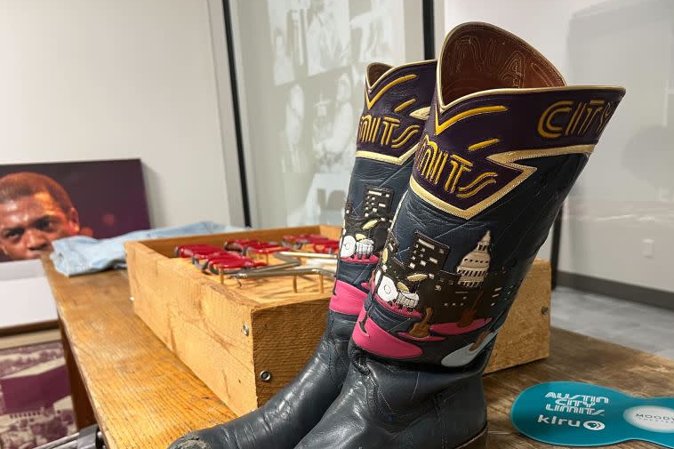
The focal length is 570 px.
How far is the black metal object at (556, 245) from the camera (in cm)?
119.9
